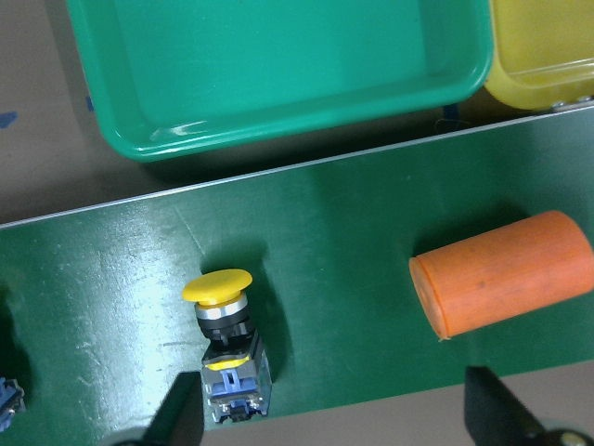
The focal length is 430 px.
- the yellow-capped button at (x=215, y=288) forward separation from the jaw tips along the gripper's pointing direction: 2.9 inches
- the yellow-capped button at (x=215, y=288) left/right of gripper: Left
